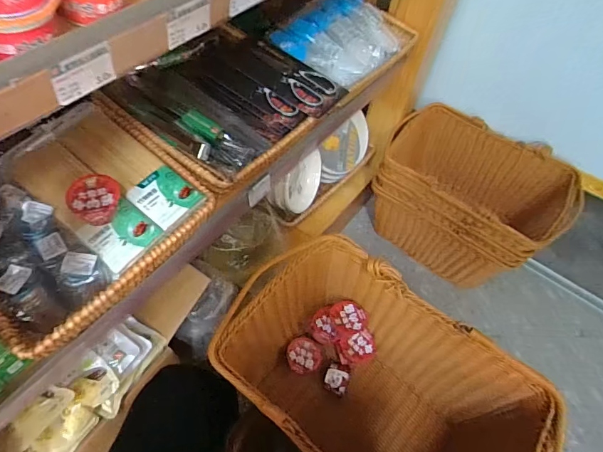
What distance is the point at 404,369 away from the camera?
86.7 centimetres

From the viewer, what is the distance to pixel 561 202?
4.069 ft

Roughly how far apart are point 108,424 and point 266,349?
0.31 metres

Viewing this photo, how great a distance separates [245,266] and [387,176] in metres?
0.52

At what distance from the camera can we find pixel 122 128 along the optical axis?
691 millimetres

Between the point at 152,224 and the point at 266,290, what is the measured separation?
23.6 centimetres

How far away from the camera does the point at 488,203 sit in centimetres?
146.4

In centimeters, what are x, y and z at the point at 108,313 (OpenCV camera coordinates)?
(-28.5, 12.9, 58.8)

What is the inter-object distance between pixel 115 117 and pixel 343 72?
0.50 metres

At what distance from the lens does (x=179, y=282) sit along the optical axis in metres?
0.83

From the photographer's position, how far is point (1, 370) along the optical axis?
49.3 cm

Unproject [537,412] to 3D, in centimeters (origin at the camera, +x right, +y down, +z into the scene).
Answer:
(37.4, 29.8, 69.9)

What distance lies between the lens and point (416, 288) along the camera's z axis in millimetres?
1396

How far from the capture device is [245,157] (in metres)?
0.74

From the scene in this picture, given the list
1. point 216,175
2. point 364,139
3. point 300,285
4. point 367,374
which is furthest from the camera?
point 364,139

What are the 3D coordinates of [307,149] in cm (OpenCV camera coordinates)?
(1.0, -16.8, 90.6)

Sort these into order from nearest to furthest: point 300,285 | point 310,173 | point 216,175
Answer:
point 216,175 → point 300,285 → point 310,173

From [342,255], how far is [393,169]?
45.0 cm

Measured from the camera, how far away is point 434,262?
4.545 feet

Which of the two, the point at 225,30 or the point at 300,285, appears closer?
the point at 300,285

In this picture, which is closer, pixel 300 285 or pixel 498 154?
pixel 300 285

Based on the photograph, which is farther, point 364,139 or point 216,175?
point 364,139
